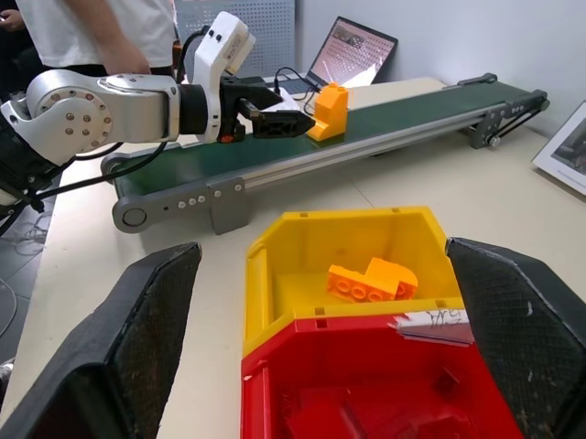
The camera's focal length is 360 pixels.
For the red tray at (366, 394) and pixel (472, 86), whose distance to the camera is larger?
Pixel (472, 86).
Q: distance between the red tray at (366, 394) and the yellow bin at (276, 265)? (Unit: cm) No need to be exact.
Around 15 cm.
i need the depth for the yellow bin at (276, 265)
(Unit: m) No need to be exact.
Around 0.38 m.
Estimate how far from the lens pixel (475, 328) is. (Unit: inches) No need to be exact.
Around 4 in.
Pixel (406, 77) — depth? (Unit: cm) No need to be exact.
Around 99 cm.
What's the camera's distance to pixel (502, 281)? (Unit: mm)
Around 78 mm.
